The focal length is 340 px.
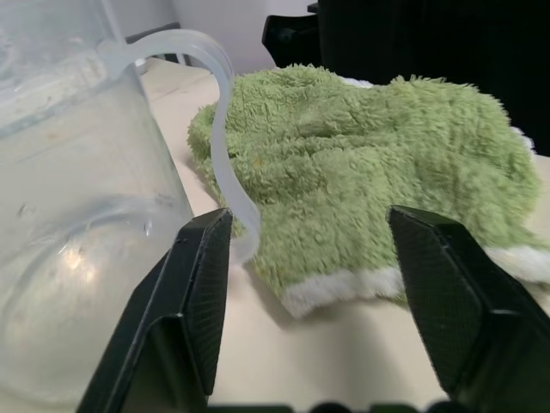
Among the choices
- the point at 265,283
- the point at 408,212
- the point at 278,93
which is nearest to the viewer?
the point at 408,212

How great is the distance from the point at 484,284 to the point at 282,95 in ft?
0.512

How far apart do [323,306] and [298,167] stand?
58 millimetres

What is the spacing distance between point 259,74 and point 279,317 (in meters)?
0.144

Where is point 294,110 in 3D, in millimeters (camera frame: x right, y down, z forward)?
(12, -50, 181)

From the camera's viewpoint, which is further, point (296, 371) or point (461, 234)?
point (296, 371)

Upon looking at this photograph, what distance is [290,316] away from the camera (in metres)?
0.124

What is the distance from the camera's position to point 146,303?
0.201ft

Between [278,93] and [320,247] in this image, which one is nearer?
[320,247]

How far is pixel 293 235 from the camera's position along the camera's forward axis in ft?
0.420

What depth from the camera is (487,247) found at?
10.6 cm

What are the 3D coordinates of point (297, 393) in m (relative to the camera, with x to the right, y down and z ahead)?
(0.008, 0.058, 0.103)

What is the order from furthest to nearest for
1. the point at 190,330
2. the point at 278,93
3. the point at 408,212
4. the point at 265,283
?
1. the point at 278,93
2. the point at 265,283
3. the point at 408,212
4. the point at 190,330

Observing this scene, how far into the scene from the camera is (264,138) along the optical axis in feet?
0.581

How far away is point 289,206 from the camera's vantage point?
13.9 centimetres

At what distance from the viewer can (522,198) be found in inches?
5.21

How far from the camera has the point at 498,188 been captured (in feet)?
0.419

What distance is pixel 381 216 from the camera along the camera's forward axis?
124 millimetres

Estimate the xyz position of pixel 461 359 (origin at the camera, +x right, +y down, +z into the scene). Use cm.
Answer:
(3.6, 3.0, 6.5)

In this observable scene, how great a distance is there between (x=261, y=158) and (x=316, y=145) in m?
0.030

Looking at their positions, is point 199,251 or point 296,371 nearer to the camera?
point 199,251

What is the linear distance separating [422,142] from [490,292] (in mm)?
89

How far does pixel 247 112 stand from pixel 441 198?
11.4cm
